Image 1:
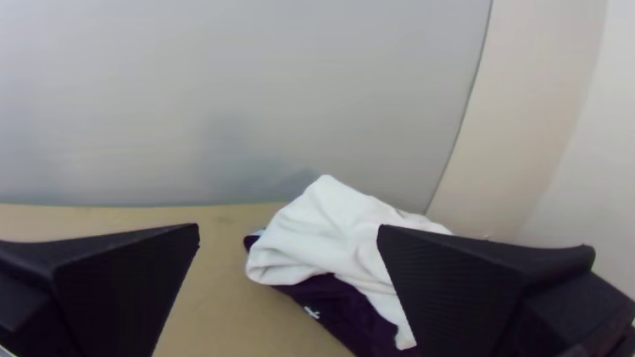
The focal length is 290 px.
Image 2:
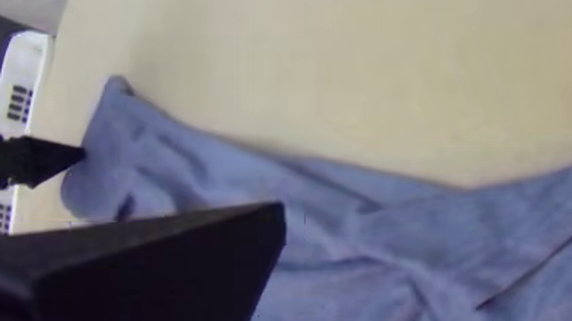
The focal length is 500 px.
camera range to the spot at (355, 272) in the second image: 12.1 inches
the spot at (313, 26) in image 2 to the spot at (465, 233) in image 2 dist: 7.7 inches
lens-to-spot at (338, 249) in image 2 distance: 12.5 inches
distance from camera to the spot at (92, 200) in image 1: 19.6 inches
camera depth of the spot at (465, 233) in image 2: 10.2 inches
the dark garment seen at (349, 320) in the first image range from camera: 13.4 inches
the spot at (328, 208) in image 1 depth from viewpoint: 16.6 inches
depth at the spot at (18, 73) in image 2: 41.1 inches
